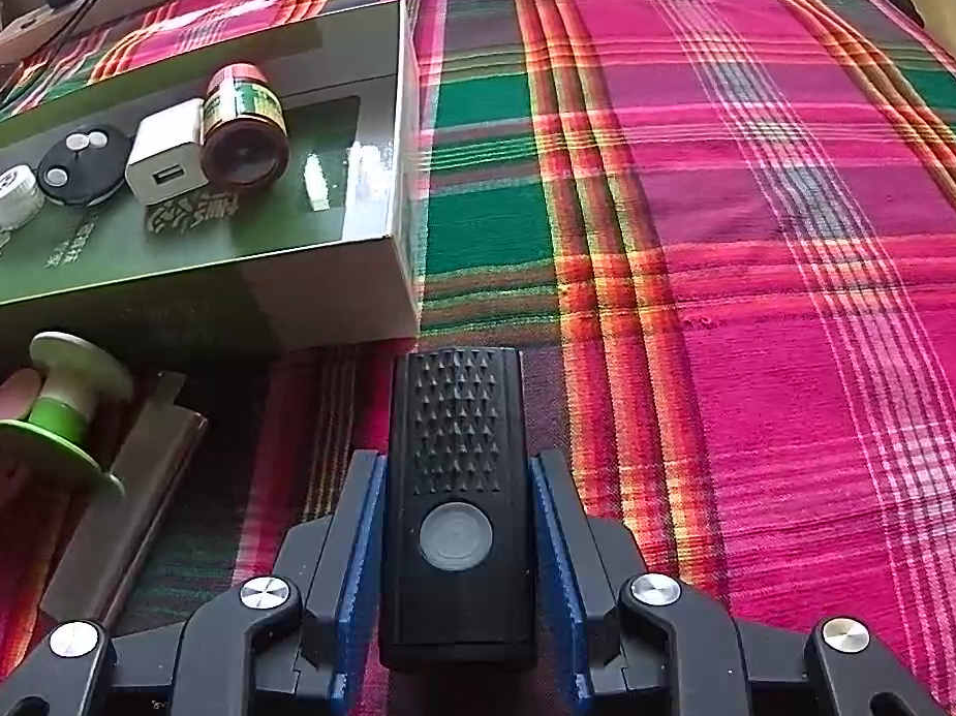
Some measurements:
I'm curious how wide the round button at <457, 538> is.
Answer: 0.5 inches
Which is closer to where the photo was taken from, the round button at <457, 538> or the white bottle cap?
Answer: the round button
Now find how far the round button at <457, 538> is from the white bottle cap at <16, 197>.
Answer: 9.8 inches
